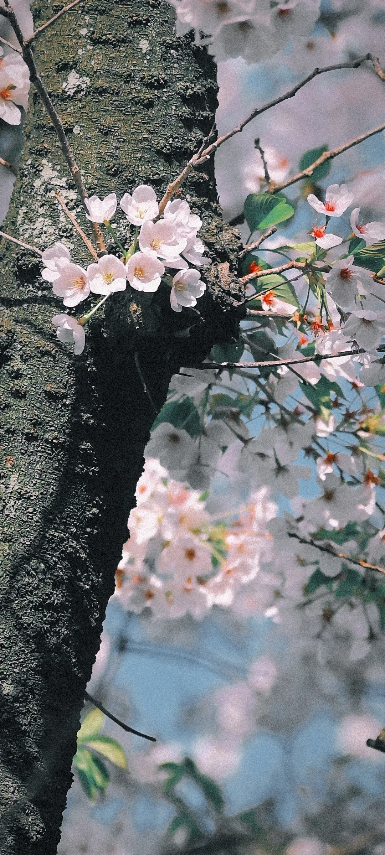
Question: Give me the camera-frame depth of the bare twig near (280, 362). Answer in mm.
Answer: 676 mm

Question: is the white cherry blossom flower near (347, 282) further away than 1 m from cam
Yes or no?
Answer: no

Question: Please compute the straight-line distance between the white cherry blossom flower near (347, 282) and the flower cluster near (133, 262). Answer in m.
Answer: 0.175 m

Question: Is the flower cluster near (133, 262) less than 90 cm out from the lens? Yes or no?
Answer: yes

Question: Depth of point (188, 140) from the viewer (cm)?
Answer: 70.3 cm

